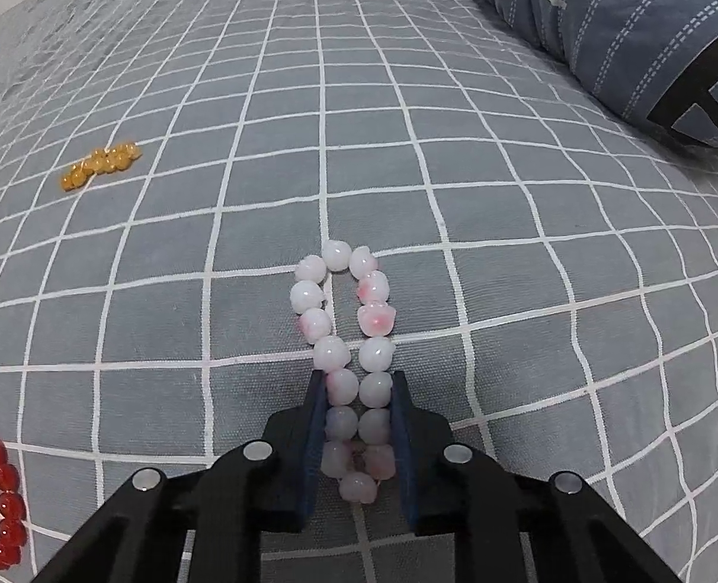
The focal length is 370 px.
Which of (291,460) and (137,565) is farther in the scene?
(291,460)

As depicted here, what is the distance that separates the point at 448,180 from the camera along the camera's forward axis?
17.0cm

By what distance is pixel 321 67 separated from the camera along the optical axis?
237 mm

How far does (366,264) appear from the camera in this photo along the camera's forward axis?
0.458 ft

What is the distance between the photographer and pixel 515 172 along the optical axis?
0.573 ft

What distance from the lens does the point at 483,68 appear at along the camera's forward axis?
0.258 m

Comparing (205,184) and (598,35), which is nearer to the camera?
(205,184)

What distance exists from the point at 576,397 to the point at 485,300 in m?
0.054

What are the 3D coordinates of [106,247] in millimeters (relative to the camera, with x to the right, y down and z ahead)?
(-124, -22, 148)

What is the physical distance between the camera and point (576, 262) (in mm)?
146

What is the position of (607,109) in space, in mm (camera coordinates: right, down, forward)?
(241, -178, 262)

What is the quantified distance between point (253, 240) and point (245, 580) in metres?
0.133

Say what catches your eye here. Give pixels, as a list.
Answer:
- blue patterned quilt [648,9]

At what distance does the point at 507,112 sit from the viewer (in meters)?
0.214

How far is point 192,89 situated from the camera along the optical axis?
223 millimetres

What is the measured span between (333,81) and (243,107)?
6.5 centimetres

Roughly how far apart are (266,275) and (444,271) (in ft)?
0.233

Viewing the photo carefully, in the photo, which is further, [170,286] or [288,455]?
[170,286]
